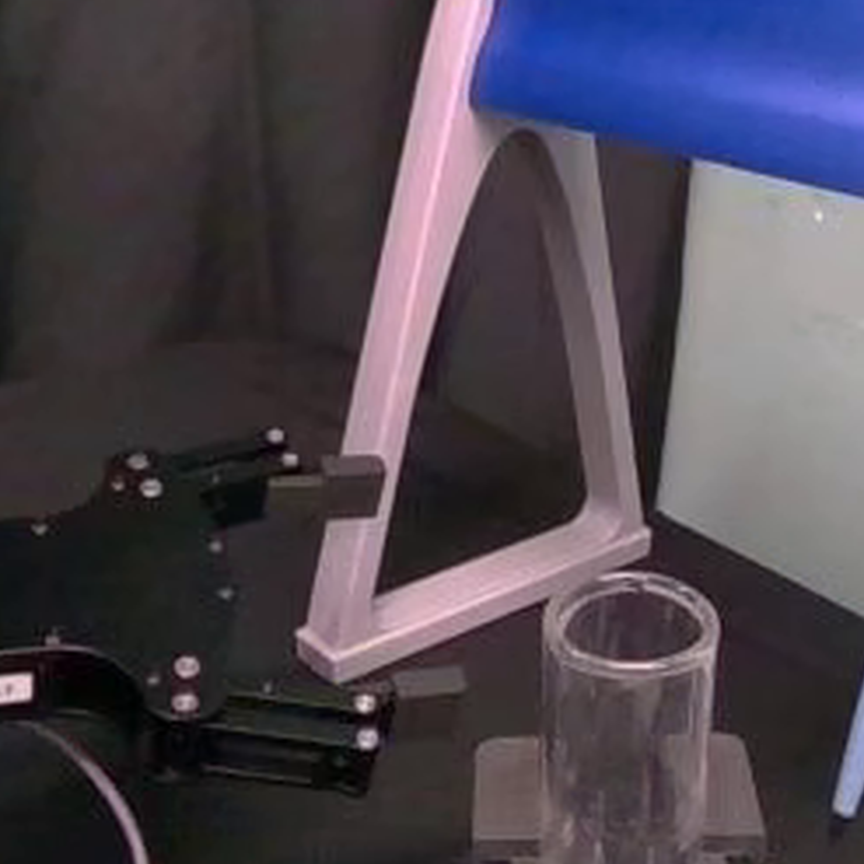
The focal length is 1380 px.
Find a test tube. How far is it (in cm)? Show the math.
Location: (634, 631)
Edge pixels: (543, 816), (704, 816)
Size in pixels = 704 − 543 = 161 px
Actual size ≈ 1.6 cm
Distance from the camera = focal length × actual size ÷ size in pixels = 1380 × 1.6 ÷ 161 = 13.7 cm
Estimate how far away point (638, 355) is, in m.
1.054
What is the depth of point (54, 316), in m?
0.808
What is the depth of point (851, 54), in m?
0.366
